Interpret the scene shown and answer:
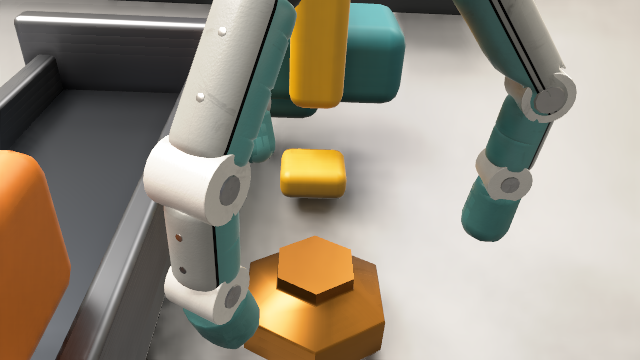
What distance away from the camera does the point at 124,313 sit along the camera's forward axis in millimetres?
173

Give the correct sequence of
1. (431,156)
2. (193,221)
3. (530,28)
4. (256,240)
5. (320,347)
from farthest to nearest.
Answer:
1. (431,156)
2. (256,240)
3. (320,347)
4. (530,28)
5. (193,221)

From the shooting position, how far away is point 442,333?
0.238 m

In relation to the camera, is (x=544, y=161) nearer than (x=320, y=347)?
No

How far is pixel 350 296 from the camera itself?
218mm

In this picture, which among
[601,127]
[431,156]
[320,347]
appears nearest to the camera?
[320,347]

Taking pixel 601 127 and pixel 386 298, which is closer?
pixel 386 298

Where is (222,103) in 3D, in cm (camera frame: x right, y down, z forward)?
(-2.1, -1.6, 11.4)

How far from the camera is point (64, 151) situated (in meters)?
0.280

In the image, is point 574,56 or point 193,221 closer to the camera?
point 193,221

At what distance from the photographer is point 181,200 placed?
116 mm

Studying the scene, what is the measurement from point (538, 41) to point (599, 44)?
51.0cm

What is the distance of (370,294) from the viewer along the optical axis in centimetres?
22.6

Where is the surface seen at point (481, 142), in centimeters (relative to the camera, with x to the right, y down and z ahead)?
(11.9, -2.8, 38.8)

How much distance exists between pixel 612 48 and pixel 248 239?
49.9 cm

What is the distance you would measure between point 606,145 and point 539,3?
40.6 cm

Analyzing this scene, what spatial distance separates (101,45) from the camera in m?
0.328

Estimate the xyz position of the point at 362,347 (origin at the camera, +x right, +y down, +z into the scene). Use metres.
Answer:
(0.018, 0.070, 0.220)

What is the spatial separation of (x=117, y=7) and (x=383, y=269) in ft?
1.651

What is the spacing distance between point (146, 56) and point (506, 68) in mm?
241

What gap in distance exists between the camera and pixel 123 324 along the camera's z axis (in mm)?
172

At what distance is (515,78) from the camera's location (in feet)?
0.542

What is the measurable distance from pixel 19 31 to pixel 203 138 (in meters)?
0.274
